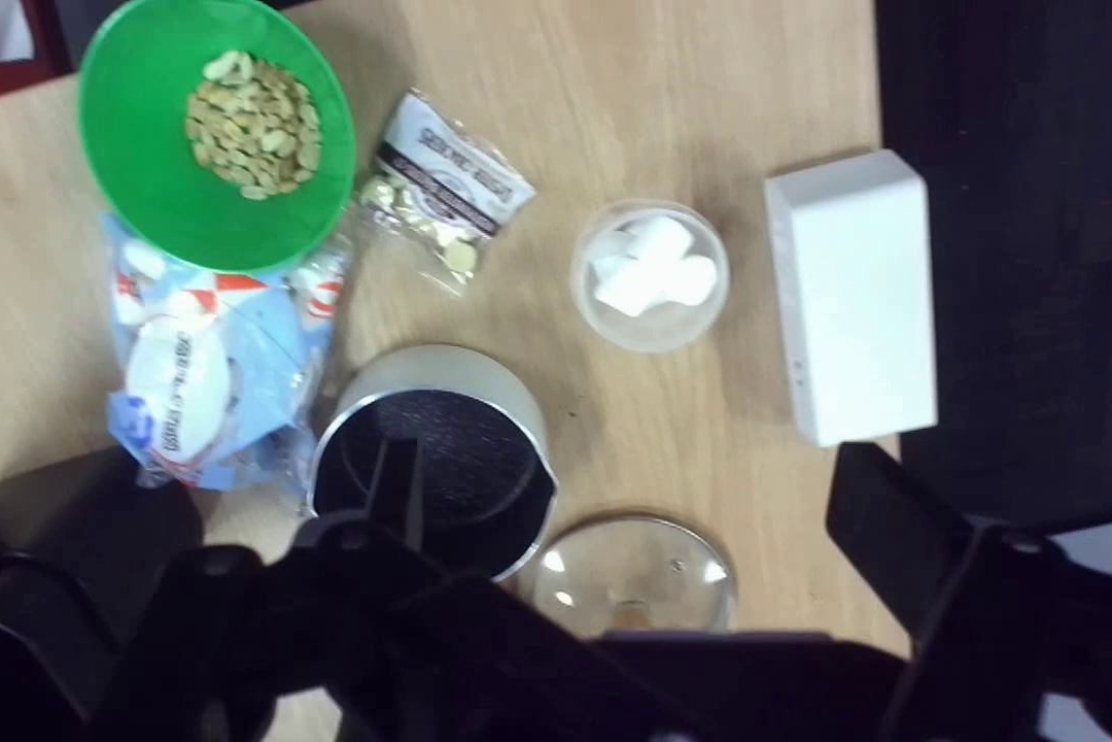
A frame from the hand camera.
* **the cracker packet near (x=443, y=194) breadth:** 9.5 centimeters.
* **Euclidean the green bowl near (x=228, y=233)–the white power box near (x=845, y=207):** 38.7 centimeters.
